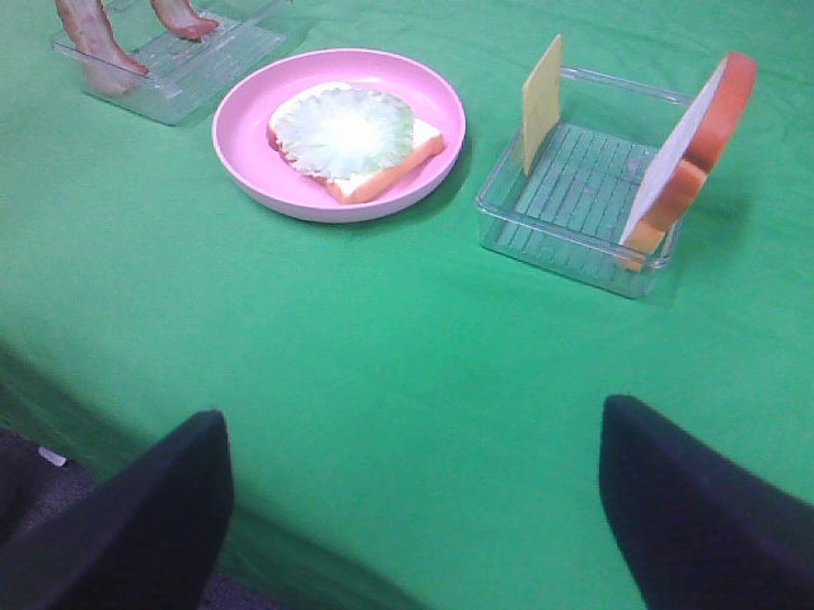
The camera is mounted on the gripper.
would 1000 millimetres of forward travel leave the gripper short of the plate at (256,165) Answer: No
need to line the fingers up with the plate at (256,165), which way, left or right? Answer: It's left for the plate at (256,165).
